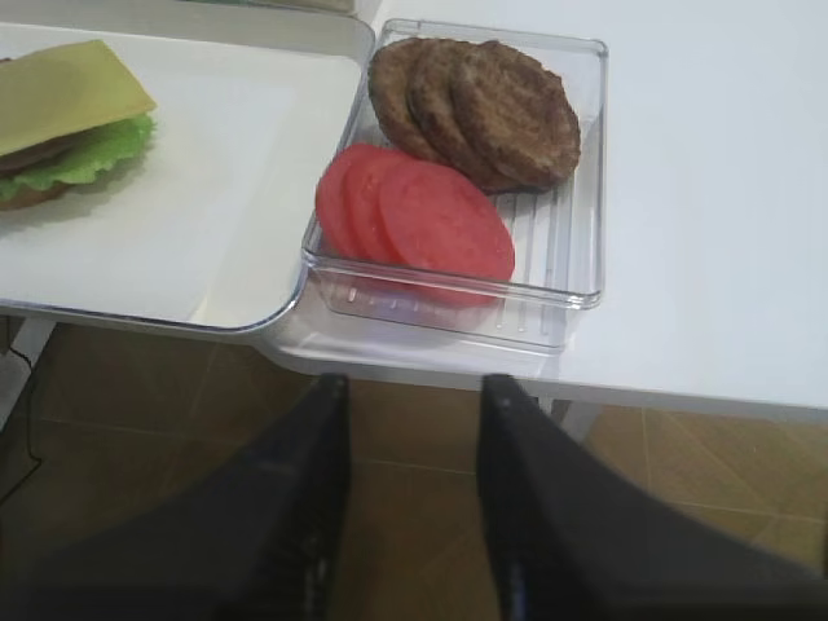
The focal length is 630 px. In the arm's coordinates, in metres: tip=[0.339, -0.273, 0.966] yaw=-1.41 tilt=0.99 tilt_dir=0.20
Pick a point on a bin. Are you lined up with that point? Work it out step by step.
Bin: pixel (556, 278)
Spot straight below the gripper: (437, 578)
Gap right in the picture ≈ 0.065 m
Gap up in the picture ≈ 0.145 m
Picture right, in the arm's axes = (cos(yaw), sin(yaw)) = (cos(-1.41), sin(-1.41)) = (0.160, -0.987)
Picture up, in the arm's axes = (-sin(yaw), cos(yaw)) = (0.987, 0.160)
Move = gap right × picture right + gap up × picture up = 0.065 × (0.160, -0.987) + 0.145 × (0.987, 0.160) = (0.154, -0.041) m
Goal = tip + move = (0.339, -0.273) + (0.154, -0.041) = (0.493, -0.314) m
Length of the move = √(0.154² + (-0.041)²) = 0.159 m
Lined up (within 0.02 m)? 0.159 ≥ 0.02, so no
